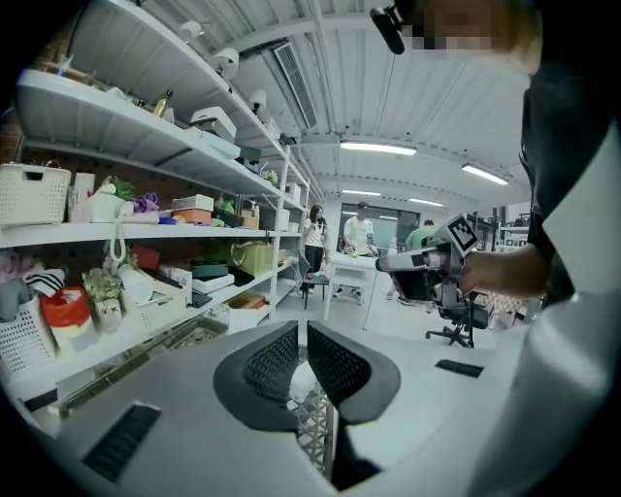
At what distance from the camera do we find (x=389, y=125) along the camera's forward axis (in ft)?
5.49

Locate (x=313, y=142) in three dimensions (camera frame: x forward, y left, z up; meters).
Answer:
(2.262, -0.118, 1.890)

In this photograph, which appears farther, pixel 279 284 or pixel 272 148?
pixel 279 284

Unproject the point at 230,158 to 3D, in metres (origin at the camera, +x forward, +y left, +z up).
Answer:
(0.706, 0.439, 0.516)

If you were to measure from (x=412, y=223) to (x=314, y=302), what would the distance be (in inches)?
201.16

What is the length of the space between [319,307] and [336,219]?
13.203 feet

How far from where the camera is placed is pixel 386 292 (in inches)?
109.98

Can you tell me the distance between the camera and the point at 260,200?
1940 mm

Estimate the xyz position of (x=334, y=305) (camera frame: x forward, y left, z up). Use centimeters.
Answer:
(213.1, -41.1, -86.4)

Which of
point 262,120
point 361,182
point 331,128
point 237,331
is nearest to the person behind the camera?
point 237,331

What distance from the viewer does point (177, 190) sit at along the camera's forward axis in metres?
0.90

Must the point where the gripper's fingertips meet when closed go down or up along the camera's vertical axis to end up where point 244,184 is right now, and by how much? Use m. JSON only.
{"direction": "up", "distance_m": 0.603}

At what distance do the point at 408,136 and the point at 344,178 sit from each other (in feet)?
7.68

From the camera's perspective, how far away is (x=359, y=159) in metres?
2.95

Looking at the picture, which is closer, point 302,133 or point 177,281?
point 177,281

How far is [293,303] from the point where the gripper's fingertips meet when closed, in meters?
2.08

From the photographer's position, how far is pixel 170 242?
0.94 metres

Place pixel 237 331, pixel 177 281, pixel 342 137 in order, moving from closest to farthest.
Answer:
pixel 237 331
pixel 177 281
pixel 342 137

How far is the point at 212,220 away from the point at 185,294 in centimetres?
46.3

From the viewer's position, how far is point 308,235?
7.874 feet

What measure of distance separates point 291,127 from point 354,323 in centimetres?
276.7

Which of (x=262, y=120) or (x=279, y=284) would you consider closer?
(x=262, y=120)

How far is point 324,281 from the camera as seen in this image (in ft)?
6.41

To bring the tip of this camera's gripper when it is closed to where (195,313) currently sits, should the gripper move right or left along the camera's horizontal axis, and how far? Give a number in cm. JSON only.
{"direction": "left", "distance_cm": 58.4}

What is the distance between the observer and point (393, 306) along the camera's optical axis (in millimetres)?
2164

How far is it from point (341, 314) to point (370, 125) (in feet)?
9.43

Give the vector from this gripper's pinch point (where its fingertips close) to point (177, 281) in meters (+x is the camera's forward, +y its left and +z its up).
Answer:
(0.416, 0.596, -0.097)
